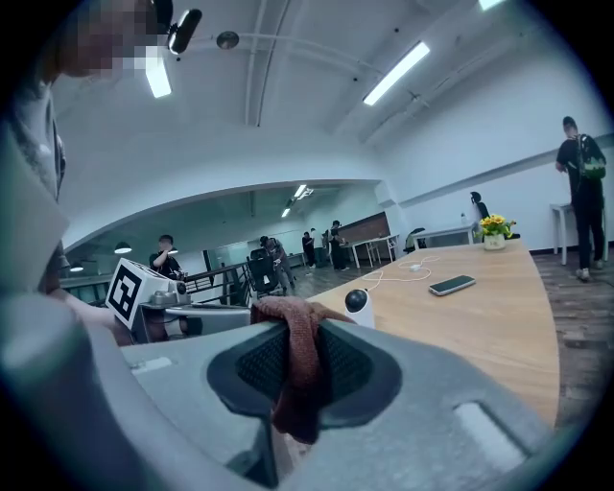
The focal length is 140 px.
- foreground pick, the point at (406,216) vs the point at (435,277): The point at (435,277)
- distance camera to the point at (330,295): 0.65 m
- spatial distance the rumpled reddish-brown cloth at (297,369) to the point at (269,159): 2.68 m
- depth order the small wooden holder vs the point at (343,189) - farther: Not in frame
